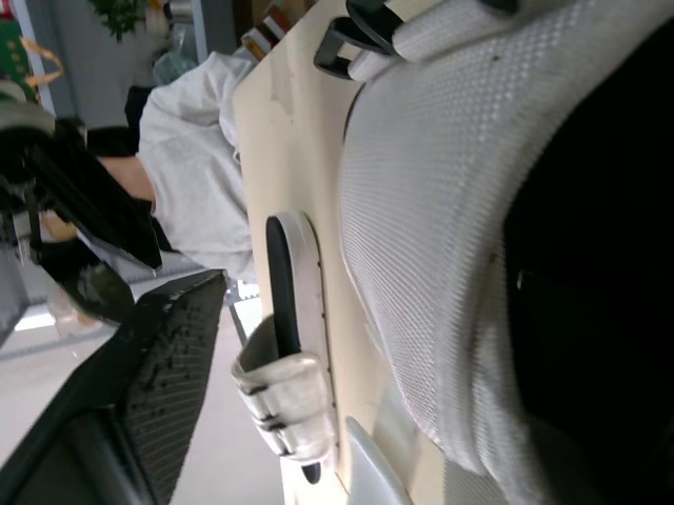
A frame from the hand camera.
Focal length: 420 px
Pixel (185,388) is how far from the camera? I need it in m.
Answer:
about 0.072 m
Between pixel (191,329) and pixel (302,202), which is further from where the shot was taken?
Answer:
pixel (302,202)
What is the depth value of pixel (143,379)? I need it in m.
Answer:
about 0.060 m
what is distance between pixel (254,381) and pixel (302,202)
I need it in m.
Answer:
about 0.153 m
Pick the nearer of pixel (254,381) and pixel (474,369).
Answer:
pixel (474,369)
